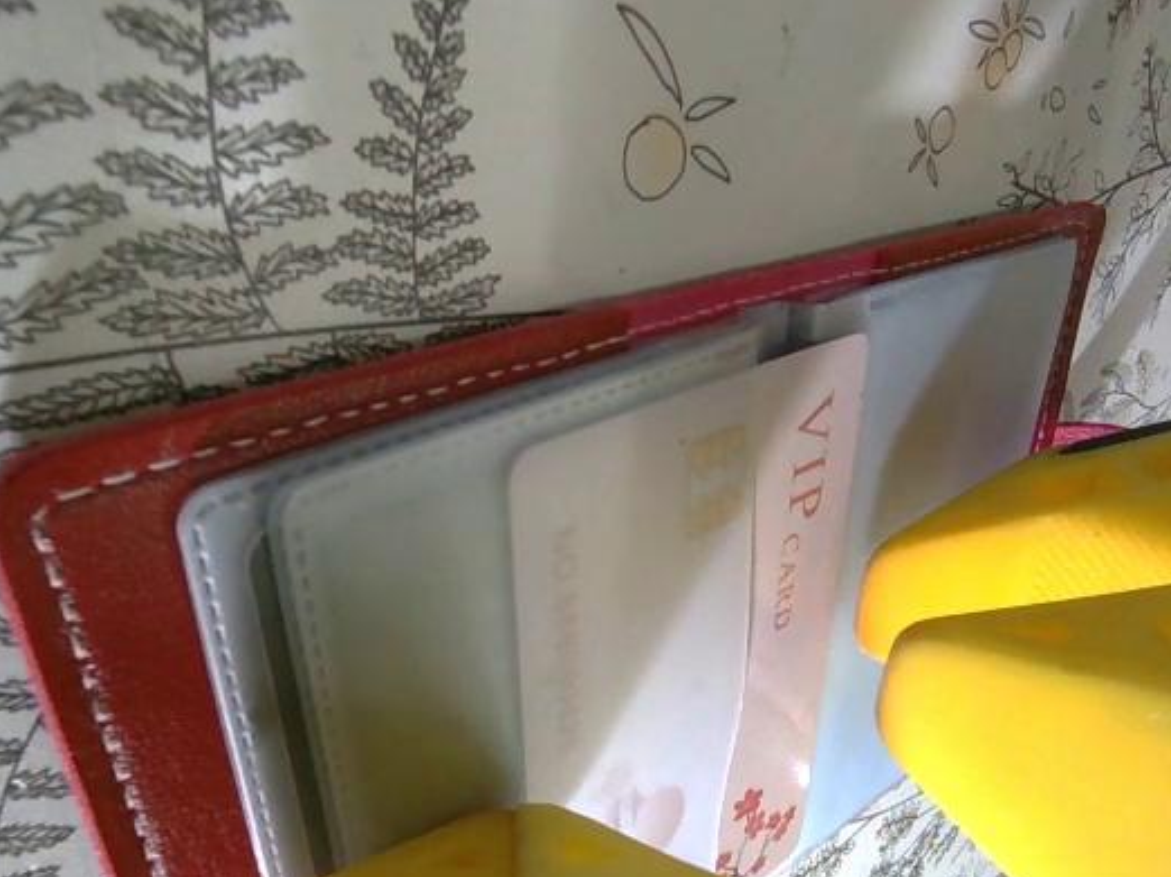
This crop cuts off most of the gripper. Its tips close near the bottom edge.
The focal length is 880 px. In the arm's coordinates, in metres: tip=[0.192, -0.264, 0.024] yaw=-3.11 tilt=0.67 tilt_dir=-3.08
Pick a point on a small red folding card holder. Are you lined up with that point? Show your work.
Small red folding card holder: at (81, 510)
Where the gripper would land if lowered vertically: (457, 797)
Offset right in the picture ≈ -0.034 m
Offset up in the picture ≈ 0.047 m
Picture right, in the arm's axes = (cos(yaw), sin(yaw)) = (cos(-3.11), sin(-3.11)) = (-1.000, -0.032)
Picture up, in the arm's axes = (-sin(yaw), cos(yaw)) = (0.032, -1.000)
Move = offset right × picture right + offset up × picture up = -0.034 × (-1.000, -0.032) + 0.047 × (0.032, -1.000) = (0.036, -0.046) m
Target = tip + move = (0.192, -0.264) + (0.036, -0.046) = (0.228, -0.310) m
Distance to move = √(0.036² + (-0.046)²) = 0.058 m
Lined up (within 0.02 m)? 0.058 ≥ 0.02, so no
